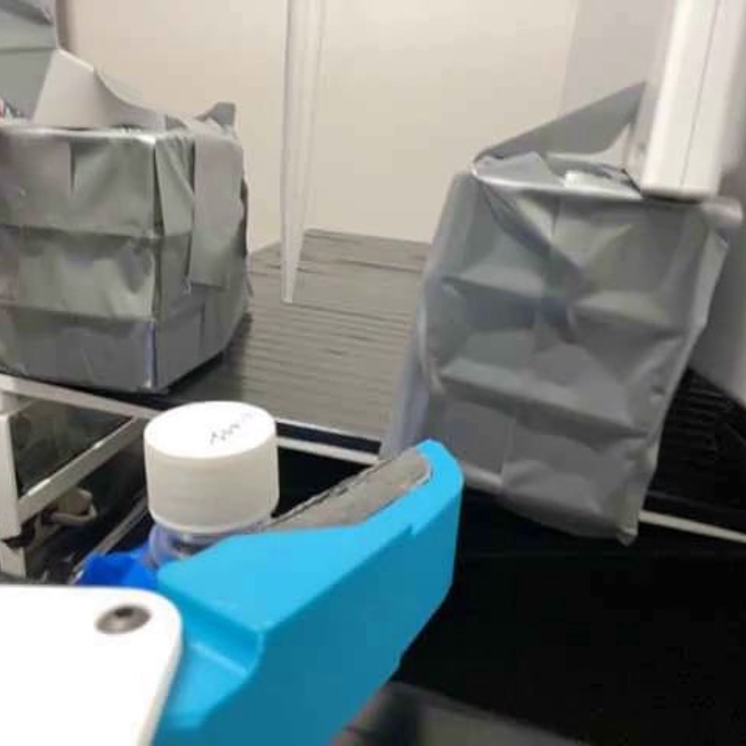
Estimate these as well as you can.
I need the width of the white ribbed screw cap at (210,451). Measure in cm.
About 3.7 centimeters.
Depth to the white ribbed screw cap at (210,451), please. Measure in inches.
About 7.5 inches.
